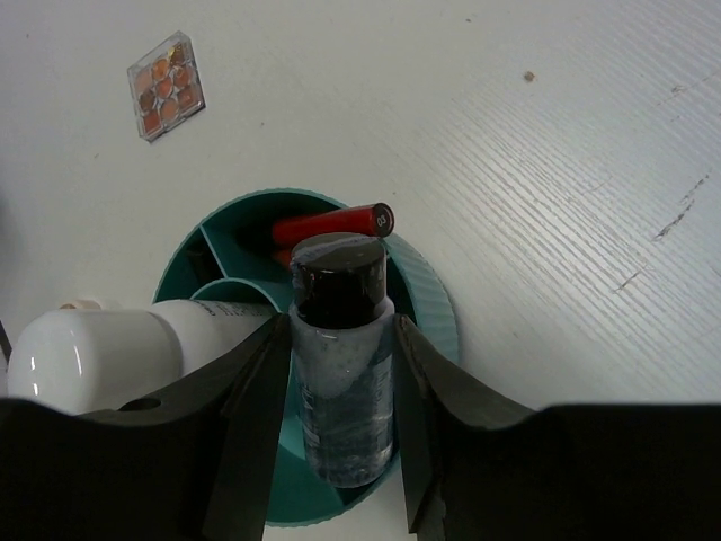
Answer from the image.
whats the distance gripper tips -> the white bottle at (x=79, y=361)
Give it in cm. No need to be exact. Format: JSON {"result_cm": 8}
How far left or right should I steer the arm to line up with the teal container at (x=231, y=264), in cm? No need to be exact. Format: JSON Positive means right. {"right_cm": -6}
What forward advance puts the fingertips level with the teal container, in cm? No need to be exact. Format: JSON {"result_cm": 6}
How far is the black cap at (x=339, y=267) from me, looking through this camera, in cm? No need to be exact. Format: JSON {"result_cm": 12}
